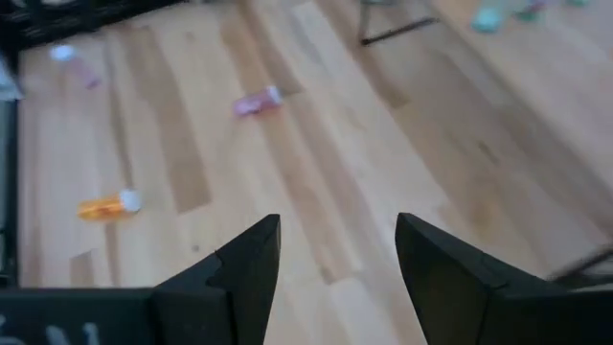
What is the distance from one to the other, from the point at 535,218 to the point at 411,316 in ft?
0.61

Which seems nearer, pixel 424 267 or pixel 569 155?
pixel 424 267

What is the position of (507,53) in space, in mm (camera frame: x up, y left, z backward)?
(108, -175, -274)

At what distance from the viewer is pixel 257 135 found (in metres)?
0.43

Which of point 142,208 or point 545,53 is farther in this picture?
point 142,208

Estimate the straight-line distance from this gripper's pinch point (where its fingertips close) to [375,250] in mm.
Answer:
258

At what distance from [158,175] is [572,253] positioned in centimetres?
49.9

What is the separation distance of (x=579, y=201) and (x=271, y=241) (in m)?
0.43

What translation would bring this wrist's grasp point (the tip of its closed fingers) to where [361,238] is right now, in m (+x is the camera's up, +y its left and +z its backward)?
(-0.055, -0.047, -0.248)

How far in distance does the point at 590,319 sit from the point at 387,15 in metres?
0.56

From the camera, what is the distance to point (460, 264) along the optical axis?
6.8 cm

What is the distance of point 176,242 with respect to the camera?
36.6 cm

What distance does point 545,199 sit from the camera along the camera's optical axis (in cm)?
36.5

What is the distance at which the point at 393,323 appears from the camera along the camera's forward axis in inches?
12.47

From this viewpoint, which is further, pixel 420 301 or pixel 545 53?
pixel 545 53

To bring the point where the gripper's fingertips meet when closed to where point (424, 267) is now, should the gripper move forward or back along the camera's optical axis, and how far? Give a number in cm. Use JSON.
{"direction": "back", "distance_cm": 2.5}

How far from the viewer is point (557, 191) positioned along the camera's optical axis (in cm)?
36.9

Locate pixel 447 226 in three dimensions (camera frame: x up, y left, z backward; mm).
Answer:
(-61, -157, -357)

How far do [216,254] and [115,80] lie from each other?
530 millimetres

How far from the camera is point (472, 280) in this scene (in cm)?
6.4

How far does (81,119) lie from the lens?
0.45m

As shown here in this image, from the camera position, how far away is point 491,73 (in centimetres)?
27.4

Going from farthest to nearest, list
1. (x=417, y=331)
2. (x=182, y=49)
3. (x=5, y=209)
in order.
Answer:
(x=182, y=49)
(x=5, y=209)
(x=417, y=331)

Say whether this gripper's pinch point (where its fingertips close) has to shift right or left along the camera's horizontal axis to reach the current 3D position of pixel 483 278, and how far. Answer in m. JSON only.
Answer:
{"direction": "right", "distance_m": 0.024}

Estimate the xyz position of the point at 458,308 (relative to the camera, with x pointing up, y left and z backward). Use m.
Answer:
(-0.030, -0.033, -0.070)

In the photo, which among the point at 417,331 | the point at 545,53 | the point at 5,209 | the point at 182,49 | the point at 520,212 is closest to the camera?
the point at 545,53

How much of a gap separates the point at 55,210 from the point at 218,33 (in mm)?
355
